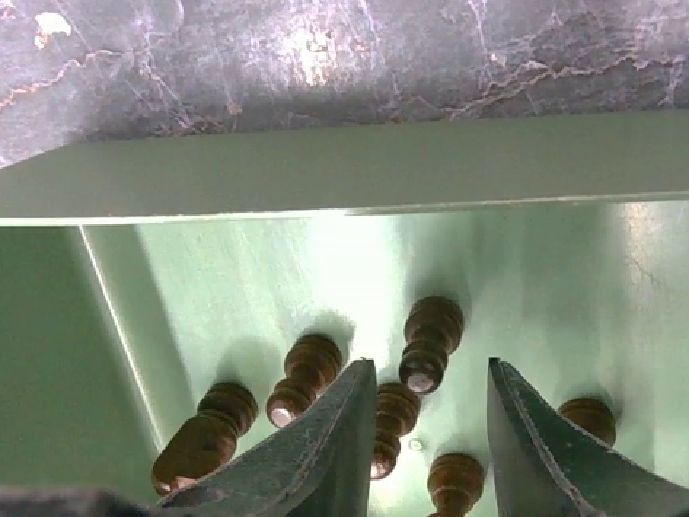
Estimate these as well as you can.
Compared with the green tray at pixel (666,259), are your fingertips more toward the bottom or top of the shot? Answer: bottom
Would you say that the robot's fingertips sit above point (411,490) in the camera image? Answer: yes
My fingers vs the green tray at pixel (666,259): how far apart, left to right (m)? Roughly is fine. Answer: 0.06 m to the right
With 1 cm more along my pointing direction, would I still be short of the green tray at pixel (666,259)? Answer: yes
